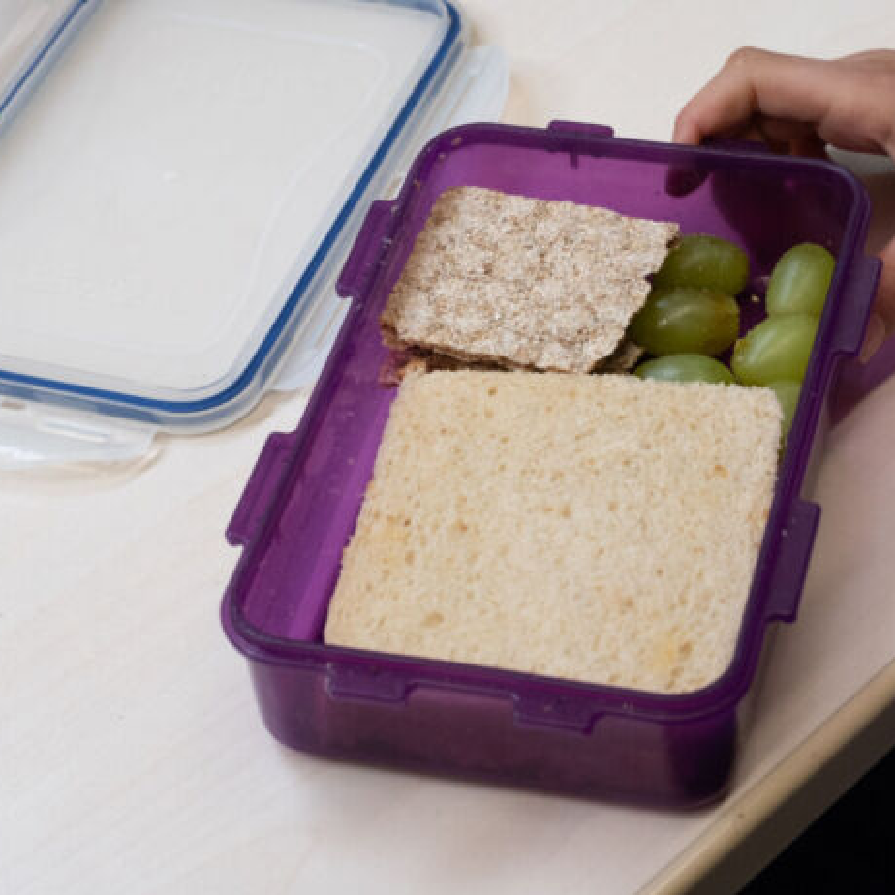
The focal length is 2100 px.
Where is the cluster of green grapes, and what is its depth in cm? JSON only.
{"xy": [715, 318], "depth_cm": 54.3}
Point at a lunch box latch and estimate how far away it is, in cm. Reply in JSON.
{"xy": [793, 560], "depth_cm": 47.3}
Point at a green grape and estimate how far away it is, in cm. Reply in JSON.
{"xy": [684, 322], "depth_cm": 54.3}
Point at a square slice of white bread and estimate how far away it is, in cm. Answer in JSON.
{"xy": [562, 525], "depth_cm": 49.0}
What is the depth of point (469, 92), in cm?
63.1
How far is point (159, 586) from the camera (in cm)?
52.6
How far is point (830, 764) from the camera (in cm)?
48.4
